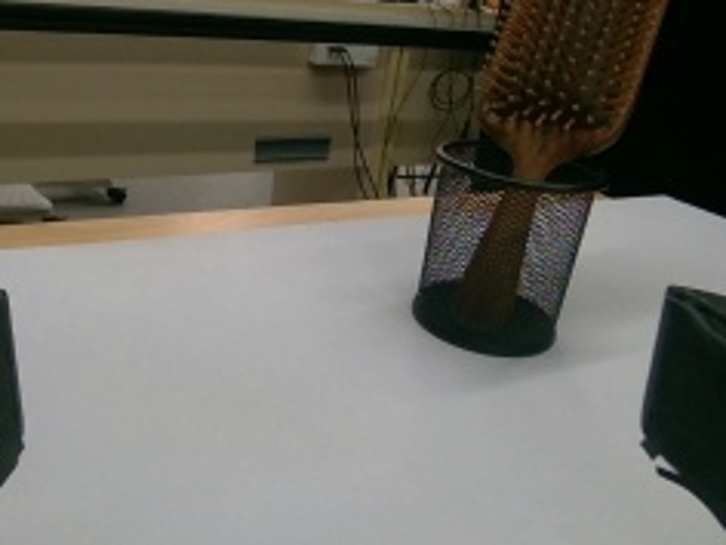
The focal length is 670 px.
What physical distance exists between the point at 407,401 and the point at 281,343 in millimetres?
74

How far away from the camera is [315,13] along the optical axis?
150.9cm

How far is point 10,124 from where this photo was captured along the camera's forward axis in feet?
4.223

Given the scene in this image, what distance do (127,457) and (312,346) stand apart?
4.97 inches

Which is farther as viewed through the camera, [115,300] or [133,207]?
[133,207]

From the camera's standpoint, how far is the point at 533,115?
391mm

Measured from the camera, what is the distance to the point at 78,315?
34.3cm

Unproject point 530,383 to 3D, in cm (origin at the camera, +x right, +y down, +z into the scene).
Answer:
(8.4, 5.7, 35.8)

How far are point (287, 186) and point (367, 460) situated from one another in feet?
6.345

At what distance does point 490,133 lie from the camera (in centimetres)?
40.8

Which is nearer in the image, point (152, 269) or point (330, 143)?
point (152, 269)

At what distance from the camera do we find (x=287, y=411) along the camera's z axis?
0.982 ft

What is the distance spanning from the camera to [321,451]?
0.914 feet

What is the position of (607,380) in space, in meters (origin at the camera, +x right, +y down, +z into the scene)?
(0.126, 0.057, 0.373)

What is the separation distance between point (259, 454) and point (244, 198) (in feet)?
7.000

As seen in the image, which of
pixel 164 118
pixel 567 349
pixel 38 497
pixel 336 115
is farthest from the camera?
pixel 336 115

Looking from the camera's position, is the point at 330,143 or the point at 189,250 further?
the point at 330,143

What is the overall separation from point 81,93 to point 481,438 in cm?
129.9

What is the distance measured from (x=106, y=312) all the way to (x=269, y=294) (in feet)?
0.323

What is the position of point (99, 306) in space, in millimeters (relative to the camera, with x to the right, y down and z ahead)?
(-147, 19, 356)

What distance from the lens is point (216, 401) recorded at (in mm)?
296

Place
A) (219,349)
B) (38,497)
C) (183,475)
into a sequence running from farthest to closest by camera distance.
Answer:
(219,349), (183,475), (38,497)

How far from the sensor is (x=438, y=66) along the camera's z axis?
5.812 ft
